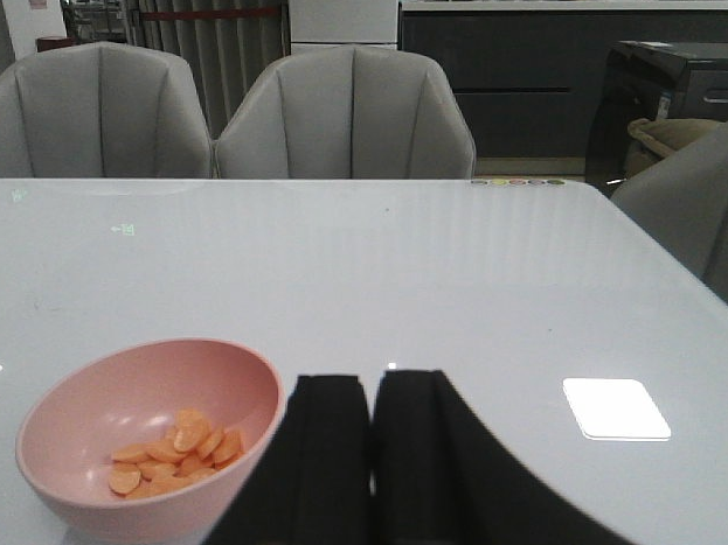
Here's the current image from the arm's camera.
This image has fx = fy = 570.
[INFO] measured depth of the spot at x=452, y=266: 599 mm.
[INFO] the spot at x=87, y=47 rearward offset from the spot at x=268, y=256: 519 mm.
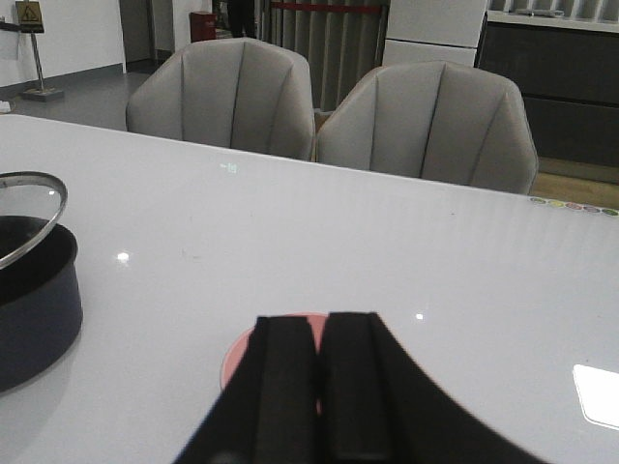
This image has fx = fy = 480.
[INFO] measured depth of the spot at x=176, y=422: 373 mm.
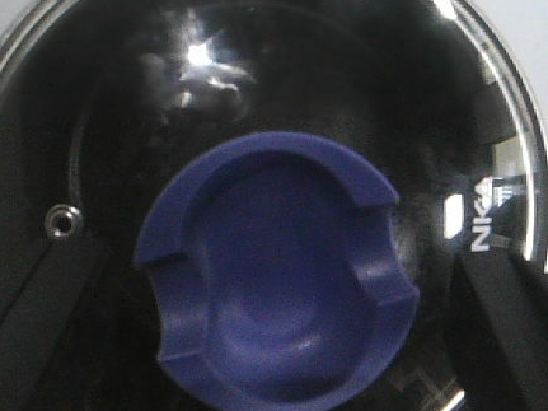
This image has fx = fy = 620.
[INFO] measured depth of the spot at x=130, y=115: 248 mm.
